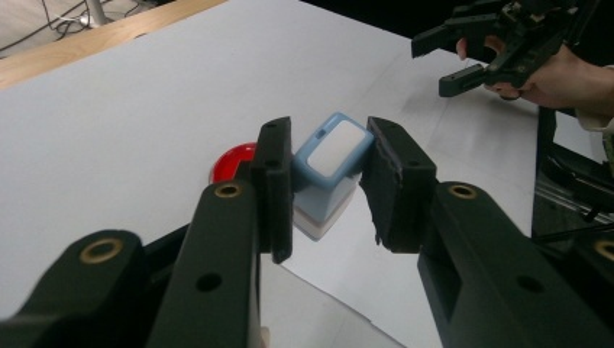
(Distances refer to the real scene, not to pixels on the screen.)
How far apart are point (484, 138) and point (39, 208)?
0.421m

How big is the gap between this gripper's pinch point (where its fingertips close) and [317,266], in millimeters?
137

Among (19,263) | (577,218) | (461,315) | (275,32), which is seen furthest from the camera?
(577,218)

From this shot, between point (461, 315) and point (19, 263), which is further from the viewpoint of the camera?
point (19, 263)

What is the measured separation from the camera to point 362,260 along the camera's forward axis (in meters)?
0.232

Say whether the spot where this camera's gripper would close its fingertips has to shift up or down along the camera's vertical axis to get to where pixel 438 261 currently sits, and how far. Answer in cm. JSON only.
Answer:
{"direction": "down", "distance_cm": 2.7}

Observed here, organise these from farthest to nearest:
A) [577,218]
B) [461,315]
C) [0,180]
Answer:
[577,218] → [0,180] → [461,315]

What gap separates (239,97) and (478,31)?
0.871 ft

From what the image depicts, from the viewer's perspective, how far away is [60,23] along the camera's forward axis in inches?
60.90

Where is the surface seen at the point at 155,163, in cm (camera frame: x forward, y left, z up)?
(27.1, 13.1, 1.0)

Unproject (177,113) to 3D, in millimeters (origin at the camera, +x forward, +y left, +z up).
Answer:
(317, 131, 61)

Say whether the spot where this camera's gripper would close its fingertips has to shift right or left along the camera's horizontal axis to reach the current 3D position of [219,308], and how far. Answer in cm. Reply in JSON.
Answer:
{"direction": "left", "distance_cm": 1.8}

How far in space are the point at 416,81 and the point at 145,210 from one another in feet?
1.171

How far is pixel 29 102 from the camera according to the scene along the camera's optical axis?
30.2 centimetres

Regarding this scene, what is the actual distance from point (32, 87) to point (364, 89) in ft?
1.175

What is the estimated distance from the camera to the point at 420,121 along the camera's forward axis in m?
0.360

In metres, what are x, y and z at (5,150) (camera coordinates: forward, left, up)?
(0.261, 0.253, 0.020)

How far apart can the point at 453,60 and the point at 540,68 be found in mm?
172

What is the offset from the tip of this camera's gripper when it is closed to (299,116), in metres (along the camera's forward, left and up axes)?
(0.231, 0.013, 0.057)

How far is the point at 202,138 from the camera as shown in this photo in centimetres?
29.8

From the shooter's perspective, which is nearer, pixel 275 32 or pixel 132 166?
pixel 132 166

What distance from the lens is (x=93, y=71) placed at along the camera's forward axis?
1.133 ft

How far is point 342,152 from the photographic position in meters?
0.099

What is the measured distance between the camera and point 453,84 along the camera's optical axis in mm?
295

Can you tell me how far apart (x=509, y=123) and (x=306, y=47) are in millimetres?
282

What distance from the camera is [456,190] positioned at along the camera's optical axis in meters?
0.078

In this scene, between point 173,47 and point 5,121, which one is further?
point 173,47
